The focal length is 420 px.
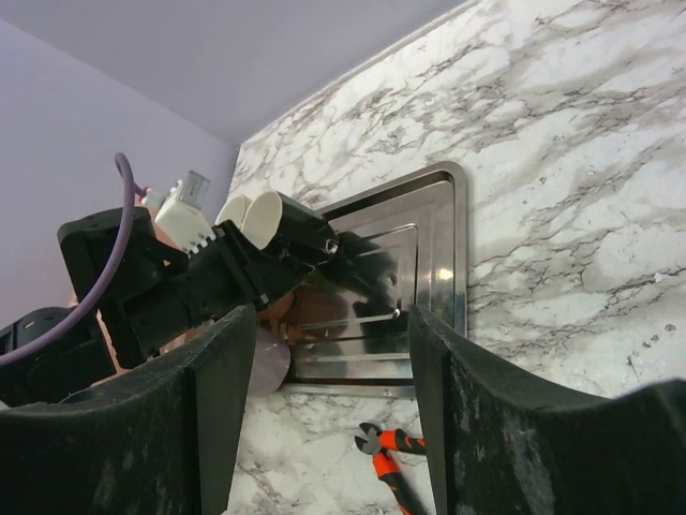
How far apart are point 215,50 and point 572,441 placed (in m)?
0.815

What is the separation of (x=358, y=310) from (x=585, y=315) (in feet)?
0.821

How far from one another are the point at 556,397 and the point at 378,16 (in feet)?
2.189

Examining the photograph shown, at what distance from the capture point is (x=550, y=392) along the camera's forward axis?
73 millimetres

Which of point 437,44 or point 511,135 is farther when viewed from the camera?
point 437,44

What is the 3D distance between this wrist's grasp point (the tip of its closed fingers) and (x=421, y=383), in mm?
43

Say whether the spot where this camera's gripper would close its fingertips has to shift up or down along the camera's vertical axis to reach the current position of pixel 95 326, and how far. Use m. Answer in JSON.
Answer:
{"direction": "down", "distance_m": 0.031}

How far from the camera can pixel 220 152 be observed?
958mm

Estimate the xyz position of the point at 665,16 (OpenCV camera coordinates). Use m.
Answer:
(0.280, -0.214, 0.366)

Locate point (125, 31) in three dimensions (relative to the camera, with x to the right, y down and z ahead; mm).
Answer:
(-375, -389, 705)

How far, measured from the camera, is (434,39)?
0.579m

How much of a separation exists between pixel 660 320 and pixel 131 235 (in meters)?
0.396

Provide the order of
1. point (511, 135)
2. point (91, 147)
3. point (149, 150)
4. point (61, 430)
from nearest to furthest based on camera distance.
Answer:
point (61, 430) → point (511, 135) → point (91, 147) → point (149, 150)

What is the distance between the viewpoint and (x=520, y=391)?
0.242 ft

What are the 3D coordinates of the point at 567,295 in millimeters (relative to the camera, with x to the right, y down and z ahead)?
(184, 29, 346)

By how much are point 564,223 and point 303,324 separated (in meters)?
0.344

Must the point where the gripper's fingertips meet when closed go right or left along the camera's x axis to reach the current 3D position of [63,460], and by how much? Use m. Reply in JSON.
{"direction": "left", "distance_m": 0.030}

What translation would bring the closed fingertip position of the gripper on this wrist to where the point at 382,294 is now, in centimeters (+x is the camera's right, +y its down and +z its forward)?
(4.7, 2.0, 34.1)

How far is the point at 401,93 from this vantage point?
59.0cm

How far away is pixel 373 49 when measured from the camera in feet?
2.201

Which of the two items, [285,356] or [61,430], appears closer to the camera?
[61,430]

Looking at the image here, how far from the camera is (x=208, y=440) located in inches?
3.90

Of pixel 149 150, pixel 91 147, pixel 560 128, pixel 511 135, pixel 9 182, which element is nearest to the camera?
pixel 560 128

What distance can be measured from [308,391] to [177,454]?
0.454 metres

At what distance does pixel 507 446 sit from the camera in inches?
2.21

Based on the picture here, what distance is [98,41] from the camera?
0.730m

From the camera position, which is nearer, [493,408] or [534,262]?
[493,408]
